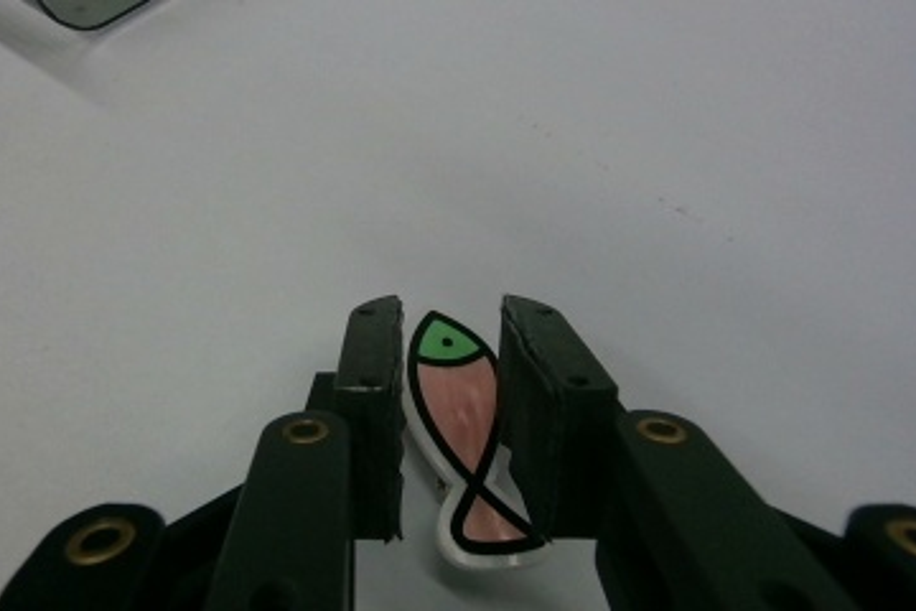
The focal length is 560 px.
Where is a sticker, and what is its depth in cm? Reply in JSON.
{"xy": [489, 540], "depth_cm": 9.2}
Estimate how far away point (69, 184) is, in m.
0.142
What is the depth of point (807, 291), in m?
0.140
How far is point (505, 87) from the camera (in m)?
0.172
